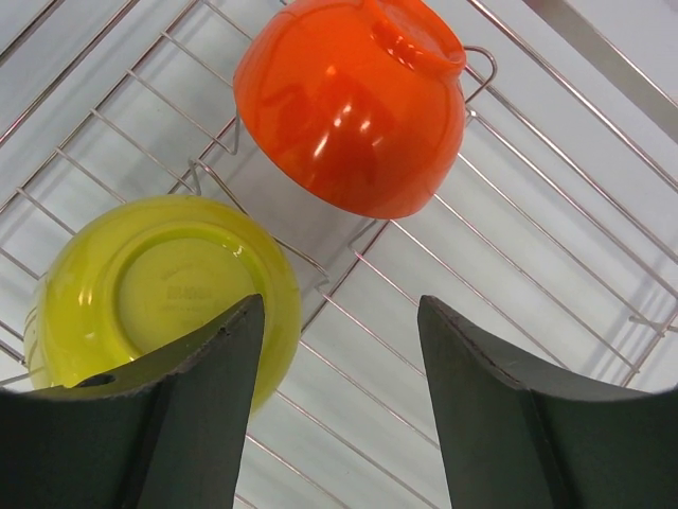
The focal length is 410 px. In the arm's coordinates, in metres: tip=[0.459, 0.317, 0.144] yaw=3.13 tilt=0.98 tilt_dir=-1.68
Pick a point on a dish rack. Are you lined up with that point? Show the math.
Dish rack: at (547, 233)
Going straight down, the gripper lands at: (315, 296)
Error right in the picture ≈ 0.163 m
Error up in the picture ≈ 0.042 m
Picture right, in the arm's axes = (cos(yaw), sin(yaw)) = (cos(3.13), sin(3.13)) = (-1.000, 0.012)
Picture up, in the arm's axes = (-sin(yaw), cos(yaw)) = (-0.012, -1.000)
Move = error right × picture right + error up × picture up = 0.163 × (-1.000, 0.012) + 0.042 × (-0.012, -1.000) = (-0.164, -0.040) m
Goal = tip + move = (0.459, 0.317) + (-0.164, -0.040) = (0.295, 0.277) m
Distance to move = √((-0.164)² + (-0.040)²) = 0.169 m
Lined up (within 0.02 m)? 0.169 ≥ 0.02, so no
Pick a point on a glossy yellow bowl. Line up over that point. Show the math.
Glossy yellow bowl: at (161, 264)
Going straight down, the gripper lands at: (315, 296)
Error right in the picture ≈ -0.064 m
Error up in the picture ≈ 0.013 m
Picture right, in the arm's axes = (cos(yaw), sin(yaw)) = (cos(3.13), sin(3.13)) = (-1.000, 0.012)
Picture up, in the arm's axes = (-sin(yaw), cos(yaw)) = (-0.012, -1.000)
Move = error right × picture right + error up × picture up = -0.064 × (-1.000, 0.012) + 0.013 × (-0.012, -1.000) = (0.064, -0.014) m
Goal = tip + move = (0.459, 0.317) + (0.064, -0.014) = (0.523, 0.303) m
Distance to move = √(0.064² + (-0.014)²) = 0.066 m
Already lined up (within 0.02 m)? 0.066 ≥ 0.02, so no
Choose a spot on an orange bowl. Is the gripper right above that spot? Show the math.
Orange bowl: at (350, 98)
Going straight down, the gripper lands at: (315, 296)
Error right in the picture ≈ 0.004 m
Error up in the picture ≈ 0.075 m
Picture right, in the arm's axes = (cos(yaw), sin(yaw)) = (cos(3.13), sin(3.13)) = (-1.000, 0.012)
Picture up, in the arm's axes = (-sin(yaw), cos(yaw)) = (-0.012, -1.000)
Move = error right × picture right + error up × picture up = 0.004 × (-1.000, 0.012) + 0.075 × (-0.012, -1.000) = (-0.005, -0.075) m
Goal = tip + move = (0.459, 0.317) + (-0.005, -0.075) = (0.454, 0.242) m
Distance to move = √((-0.005)² + (-0.075)²) = 0.075 m
Lined up (within 0.02 m)? 0.075 ≥ 0.02, so no
